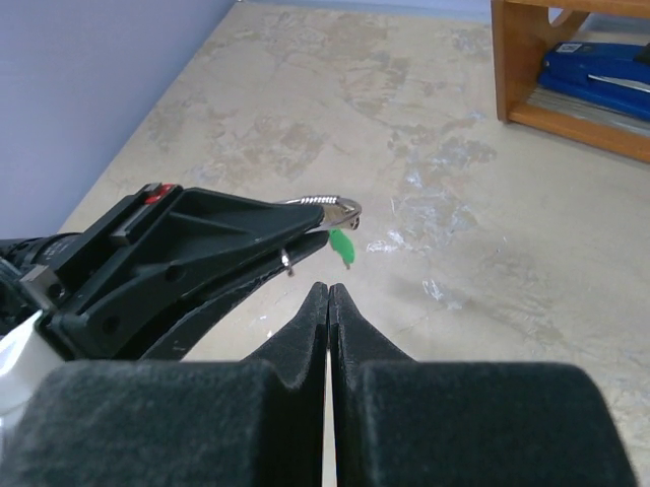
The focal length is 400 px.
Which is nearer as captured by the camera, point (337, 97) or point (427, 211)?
point (427, 211)

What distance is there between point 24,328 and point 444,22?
575 mm

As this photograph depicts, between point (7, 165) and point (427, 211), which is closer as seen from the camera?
point (427, 211)

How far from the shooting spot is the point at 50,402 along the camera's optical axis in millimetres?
33

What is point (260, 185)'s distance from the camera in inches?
21.26

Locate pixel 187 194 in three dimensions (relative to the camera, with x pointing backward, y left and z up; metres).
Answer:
(-0.222, 0.080, 0.030)

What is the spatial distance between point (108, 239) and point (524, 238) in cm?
34.5

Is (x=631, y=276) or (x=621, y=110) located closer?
(x=631, y=276)

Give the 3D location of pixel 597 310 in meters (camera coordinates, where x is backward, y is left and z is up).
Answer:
(-0.329, -0.222, -0.052)

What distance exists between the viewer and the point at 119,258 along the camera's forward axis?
18.1 centimetres

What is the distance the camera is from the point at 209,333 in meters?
0.470

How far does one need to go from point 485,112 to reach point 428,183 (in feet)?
0.353

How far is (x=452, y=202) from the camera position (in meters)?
0.420

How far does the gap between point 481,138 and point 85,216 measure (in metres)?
0.631

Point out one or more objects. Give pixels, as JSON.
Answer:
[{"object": "green key", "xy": [344, 247]}]

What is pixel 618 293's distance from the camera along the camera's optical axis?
0.329 metres

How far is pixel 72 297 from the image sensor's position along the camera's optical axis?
0.162 metres

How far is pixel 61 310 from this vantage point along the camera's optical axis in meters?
0.157
